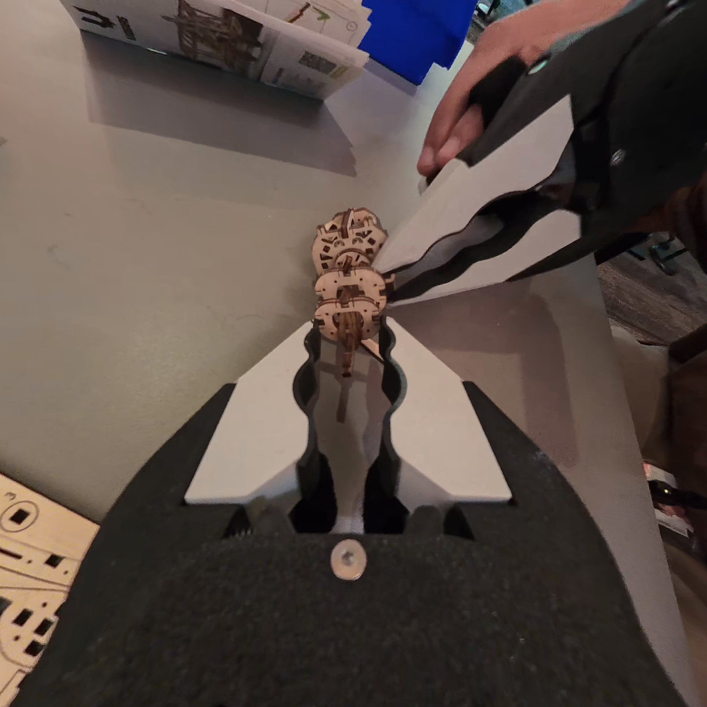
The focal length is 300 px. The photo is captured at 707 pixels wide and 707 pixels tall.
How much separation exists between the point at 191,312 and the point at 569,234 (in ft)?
0.64

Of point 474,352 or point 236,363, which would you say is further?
point 474,352

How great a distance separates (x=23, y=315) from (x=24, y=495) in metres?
0.07

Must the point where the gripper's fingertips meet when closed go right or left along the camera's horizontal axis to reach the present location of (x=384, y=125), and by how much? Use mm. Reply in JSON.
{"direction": "right", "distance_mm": 29}

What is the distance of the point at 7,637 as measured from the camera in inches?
3.57

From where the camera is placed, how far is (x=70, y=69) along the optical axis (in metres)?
0.18

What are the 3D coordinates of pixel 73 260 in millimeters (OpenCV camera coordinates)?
(-132, -44, 140)

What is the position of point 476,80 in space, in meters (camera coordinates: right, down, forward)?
(0.057, -0.126, 0.137)

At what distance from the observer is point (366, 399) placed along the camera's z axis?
169mm

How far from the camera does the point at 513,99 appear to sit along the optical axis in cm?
11.3

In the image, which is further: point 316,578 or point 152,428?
point 152,428

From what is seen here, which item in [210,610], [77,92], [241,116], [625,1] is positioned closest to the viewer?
[210,610]

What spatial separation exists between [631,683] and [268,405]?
83 mm

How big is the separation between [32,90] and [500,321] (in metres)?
0.33

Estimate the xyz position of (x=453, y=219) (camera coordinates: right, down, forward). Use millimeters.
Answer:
(46, -62, 136)

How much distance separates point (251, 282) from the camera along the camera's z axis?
0.558ft

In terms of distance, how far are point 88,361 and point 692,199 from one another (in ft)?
1.60

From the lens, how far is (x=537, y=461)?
0.232 ft

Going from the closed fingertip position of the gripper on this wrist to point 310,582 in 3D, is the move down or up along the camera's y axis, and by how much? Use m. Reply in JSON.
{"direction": "down", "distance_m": 0.051}

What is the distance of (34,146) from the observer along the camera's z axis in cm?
15.3

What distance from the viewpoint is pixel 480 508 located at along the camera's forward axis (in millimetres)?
62

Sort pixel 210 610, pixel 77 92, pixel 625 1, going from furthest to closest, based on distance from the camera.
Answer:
pixel 77 92, pixel 625 1, pixel 210 610

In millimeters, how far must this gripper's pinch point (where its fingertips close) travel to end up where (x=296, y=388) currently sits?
66

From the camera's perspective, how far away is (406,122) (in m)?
0.29

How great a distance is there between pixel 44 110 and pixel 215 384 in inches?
7.10

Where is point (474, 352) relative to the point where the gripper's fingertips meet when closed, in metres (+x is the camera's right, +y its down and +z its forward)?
(0.087, 0.013, 0.061)

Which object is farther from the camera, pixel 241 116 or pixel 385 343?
pixel 241 116
